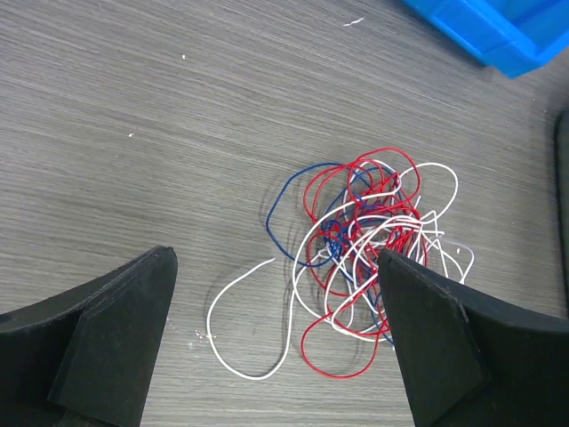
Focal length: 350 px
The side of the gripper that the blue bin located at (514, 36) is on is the right.
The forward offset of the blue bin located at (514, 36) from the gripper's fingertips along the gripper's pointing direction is 23.4 cm.
